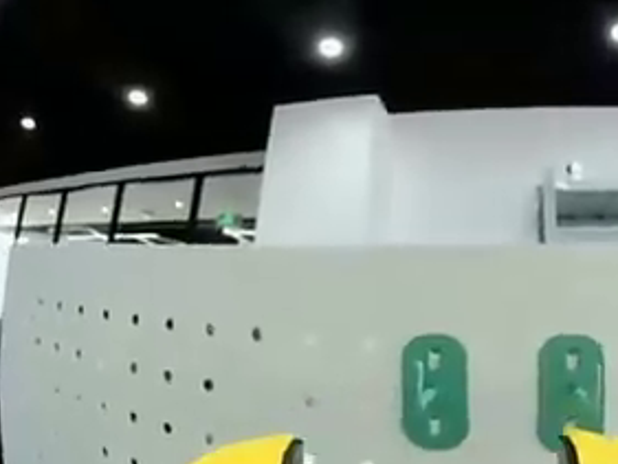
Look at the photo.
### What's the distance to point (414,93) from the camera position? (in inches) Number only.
118

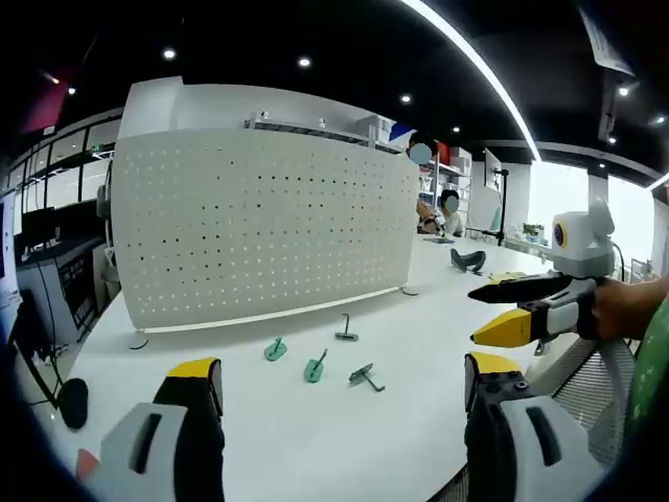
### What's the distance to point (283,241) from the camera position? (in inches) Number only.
16

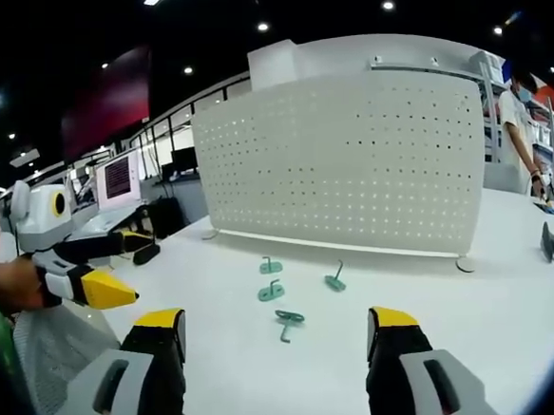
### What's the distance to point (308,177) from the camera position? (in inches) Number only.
16

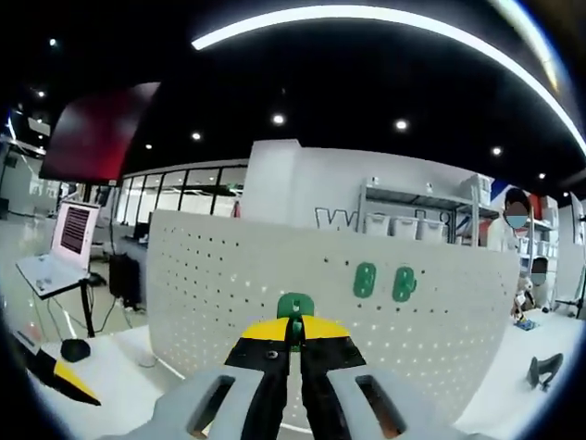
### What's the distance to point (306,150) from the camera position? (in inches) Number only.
115

